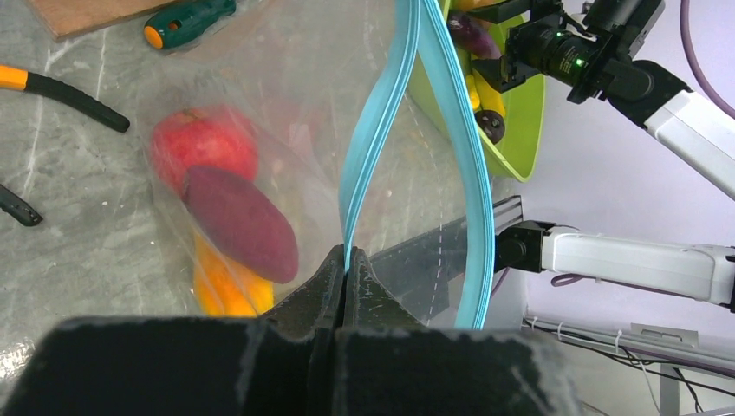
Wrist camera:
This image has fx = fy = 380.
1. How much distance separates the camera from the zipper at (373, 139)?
116 mm.
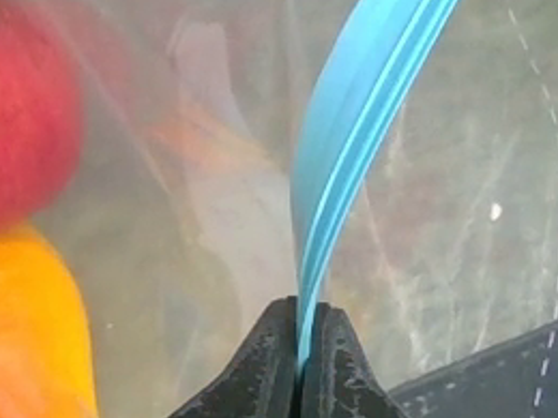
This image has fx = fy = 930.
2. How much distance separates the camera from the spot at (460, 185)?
489 mm.
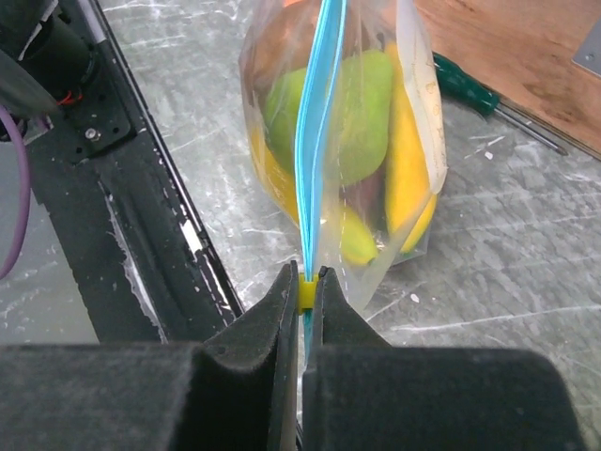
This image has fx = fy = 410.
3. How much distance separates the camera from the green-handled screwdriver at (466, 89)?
347 mm.
